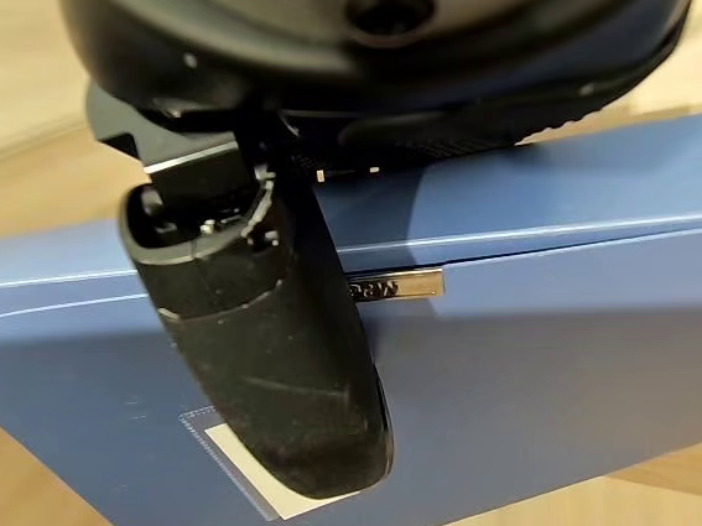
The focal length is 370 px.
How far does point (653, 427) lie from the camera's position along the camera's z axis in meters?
0.146

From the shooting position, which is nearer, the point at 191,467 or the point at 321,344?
the point at 321,344

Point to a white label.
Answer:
(244, 473)

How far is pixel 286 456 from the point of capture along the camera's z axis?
8.2 cm

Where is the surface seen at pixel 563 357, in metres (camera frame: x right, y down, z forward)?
(0.066, 0.029, 0.115)

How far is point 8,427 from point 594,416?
8.00 inches

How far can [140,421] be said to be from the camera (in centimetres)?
12.4

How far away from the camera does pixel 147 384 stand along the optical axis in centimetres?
11.3

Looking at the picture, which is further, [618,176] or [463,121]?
[618,176]

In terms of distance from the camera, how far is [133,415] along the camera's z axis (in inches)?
4.81

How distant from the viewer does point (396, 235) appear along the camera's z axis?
0.292 feet

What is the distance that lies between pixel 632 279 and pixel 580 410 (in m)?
0.060

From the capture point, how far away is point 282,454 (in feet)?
0.266

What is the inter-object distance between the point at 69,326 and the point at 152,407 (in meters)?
0.039

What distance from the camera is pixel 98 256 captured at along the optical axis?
0.306 feet

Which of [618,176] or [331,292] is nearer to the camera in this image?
[331,292]

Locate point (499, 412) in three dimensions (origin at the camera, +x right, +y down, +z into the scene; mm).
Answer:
(52, 53, 130)
